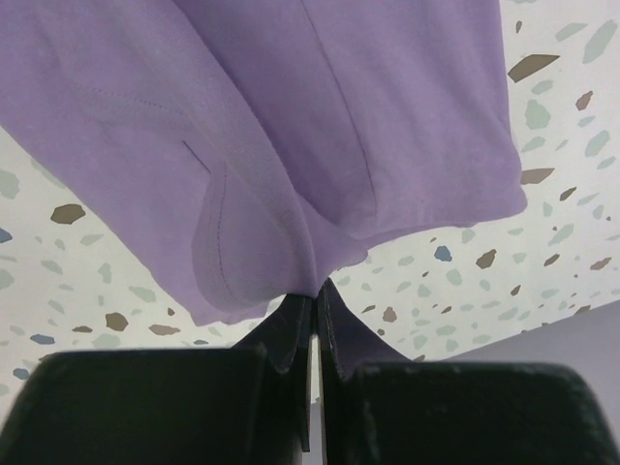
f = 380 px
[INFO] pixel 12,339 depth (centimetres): 28
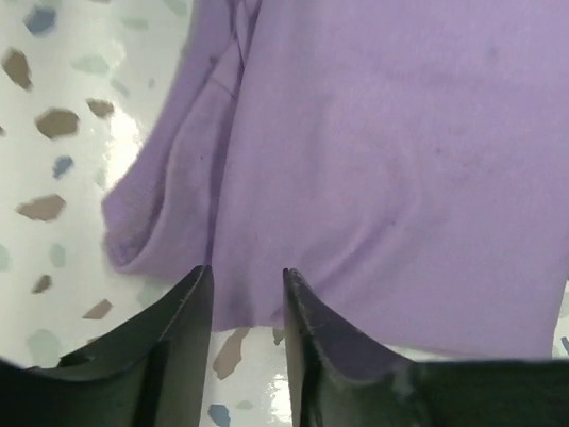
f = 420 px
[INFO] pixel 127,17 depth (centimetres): 20
